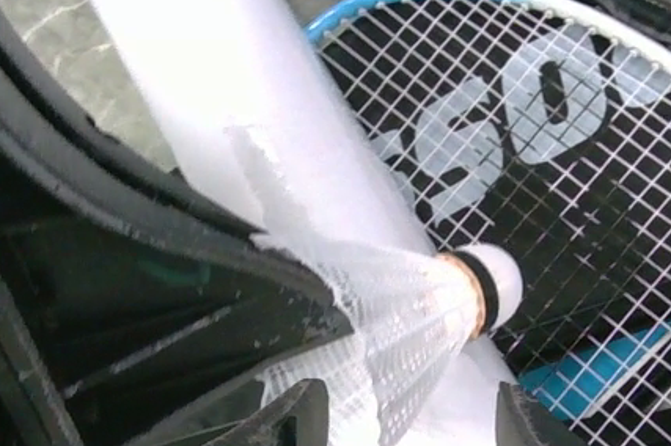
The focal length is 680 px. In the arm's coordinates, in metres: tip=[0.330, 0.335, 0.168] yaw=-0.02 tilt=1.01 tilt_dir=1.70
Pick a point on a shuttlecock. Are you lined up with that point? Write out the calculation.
Shuttlecock: pixel (423, 303)
Going straight down, the gripper lands at: (438, 397)
Offset right in the image: about -0.003 m
Offset up in the image: about 0.024 m
Image right, in the arm's axes = (cos(yaw), sin(yaw)) = (cos(-0.02), sin(-0.02)) = (1.000, -0.020)
Image up, in the arm's axes = (-sin(yaw), cos(yaw)) = (0.020, 1.000)
Move = offset right * image right + offset up * image up = -0.003 * (1.000, -0.020) + 0.024 * (0.020, 1.000) = (-0.003, 0.024) m
Target = tip + move = (0.330, 0.335) + (-0.003, 0.024) = (0.327, 0.359) m
Length of the move = sqrt((-0.003)^2 + 0.024^2) = 0.024 m
Lined up (within 0.02 m)? 0.024 >= 0.02, so no
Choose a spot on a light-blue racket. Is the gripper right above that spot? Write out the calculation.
Light-blue racket: pixel (571, 151)
Going straight down, the gripper lands at: (438, 397)
Offset right in the image: about 0.030 m
Offset up in the image: about 0.099 m
Image right, in the arm's axes = (cos(yaw), sin(yaw)) = (cos(-0.02), sin(-0.02)) = (1.000, -0.020)
Image up, in the arm's axes = (-sin(yaw), cos(yaw)) = (0.020, 1.000)
Move = offset right * image right + offset up * image up = 0.030 * (1.000, -0.020) + 0.099 * (0.020, 1.000) = (0.032, 0.098) m
Target = tip + move = (0.330, 0.335) + (0.032, 0.098) = (0.362, 0.433) m
Length of the move = sqrt(0.032^2 + 0.098^2) = 0.103 m
Lined up (within 0.02 m)? 0.103 >= 0.02, so no
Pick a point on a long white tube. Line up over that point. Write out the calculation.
Long white tube: pixel (266, 142)
Going straight down, the gripper lands at: (438, 397)
Offset right in the image: about -0.060 m
Offset up in the image: about 0.079 m
Image right, in the arm's axes = (cos(yaw), sin(yaw)) = (cos(-0.02), sin(-0.02)) = (1.000, -0.020)
Image up, in the arm's axes = (-sin(yaw), cos(yaw)) = (0.020, 1.000)
Move = offset right * image right + offset up * image up = -0.060 * (1.000, -0.020) + 0.079 * (0.020, 1.000) = (-0.058, 0.080) m
Target = tip + move = (0.330, 0.335) + (-0.058, 0.080) = (0.272, 0.415) m
Length of the move = sqrt((-0.058)^2 + 0.080^2) = 0.099 m
Lined up before the move (within 0.02 m)? 0.099 >= 0.02, so no
